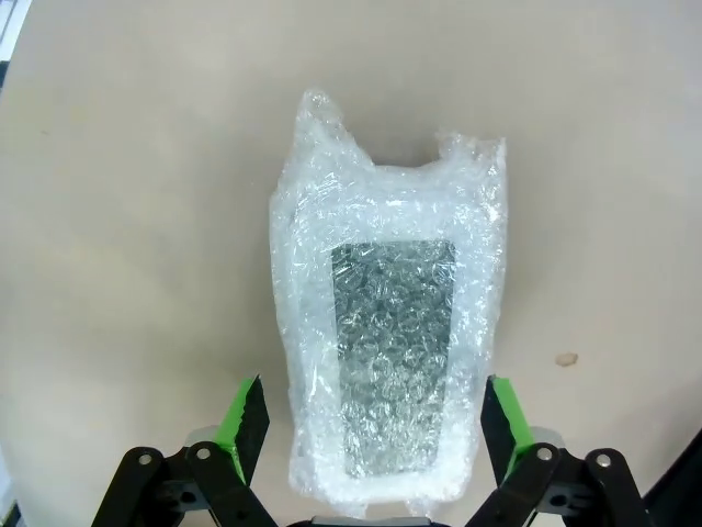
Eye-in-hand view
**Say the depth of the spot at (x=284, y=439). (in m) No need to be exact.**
The spot at (x=284, y=439) sits about 0.22 meters away.

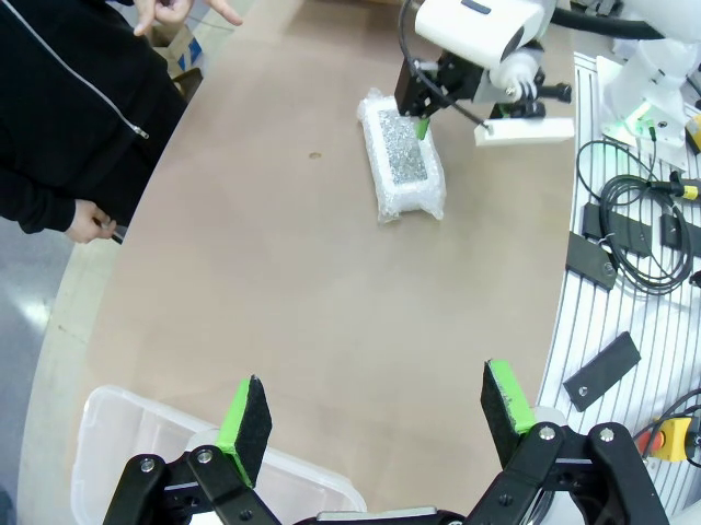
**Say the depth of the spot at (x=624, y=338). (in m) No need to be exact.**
The spot at (x=624, y=338) sits about 0.55 meters away.

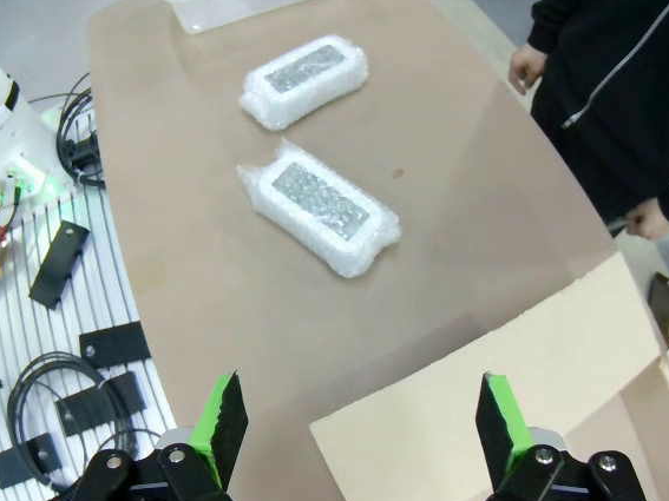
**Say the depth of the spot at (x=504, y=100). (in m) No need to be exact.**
The spot at (x=504, y=100) sits about 0.58 meters away.

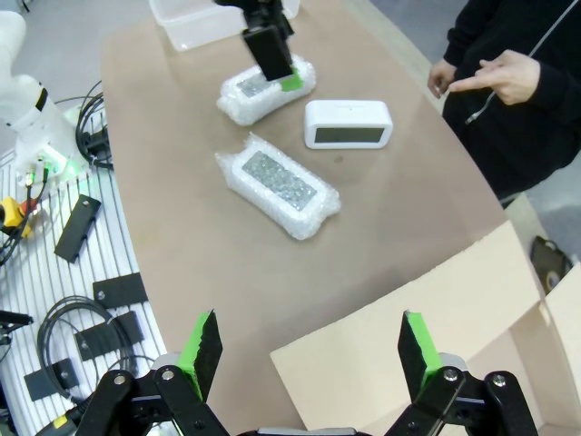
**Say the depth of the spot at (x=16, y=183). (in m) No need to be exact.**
The spot at (x=16, y=183) sits about 0.67 meters away.

